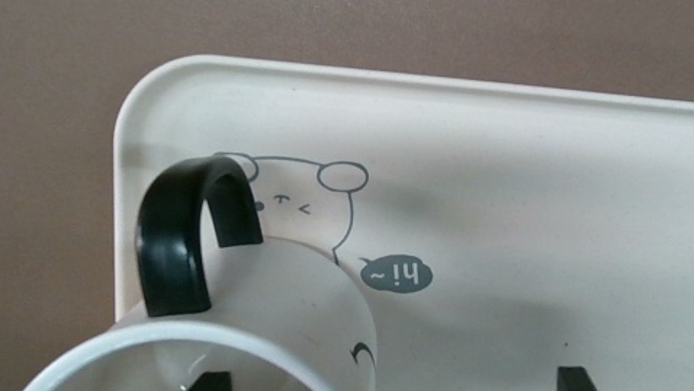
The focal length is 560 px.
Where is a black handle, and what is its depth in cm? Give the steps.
Position in the image: (169, 244)
Edges: (190, 160), (206, 309)
Size in pixels = sqrt((206 - 190)^2 + (309 - 160)^2) = 150 px
Real size ≈ 4.3 cm
Depth = focal length * real size / size in pixels = 560 * 4.3 / 150 = 16.1 cm
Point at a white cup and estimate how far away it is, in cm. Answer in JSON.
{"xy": [285, 324], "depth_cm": 15.1}
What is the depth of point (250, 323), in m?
0.14
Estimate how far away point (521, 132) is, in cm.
22.0
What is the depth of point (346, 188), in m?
0.22
